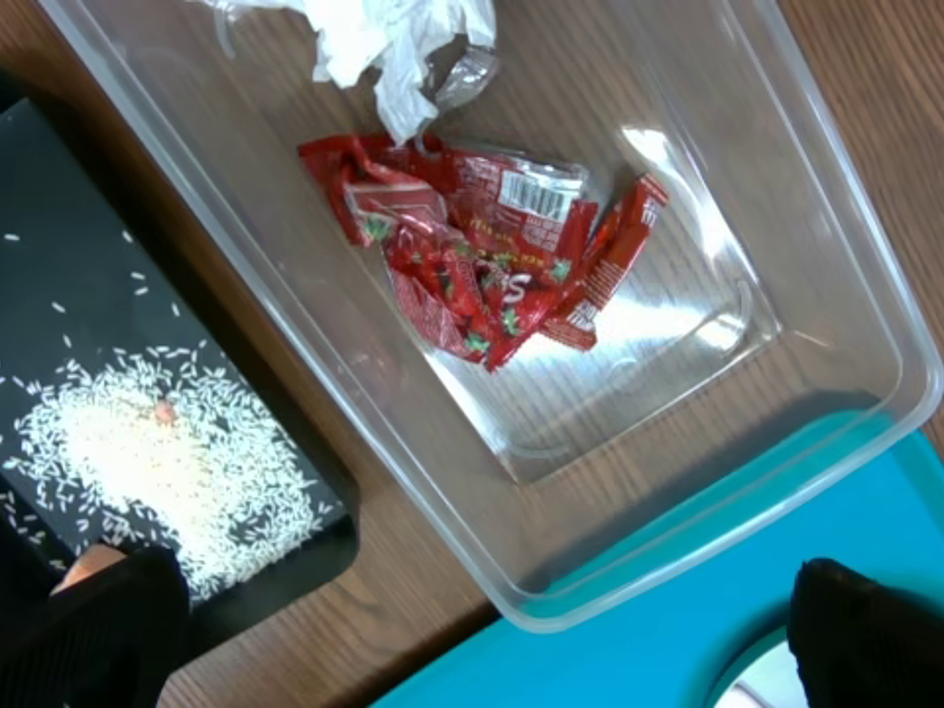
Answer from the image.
Please give the horizontal and the vertical move that line up the jaws with the white tissue at (376, 32). Answer in centimeters.
left: 4.1 cm, then up: 7.6 cm
would 30 cm of forward travel leave the gripper short of the white tissue at (376, 32)
no
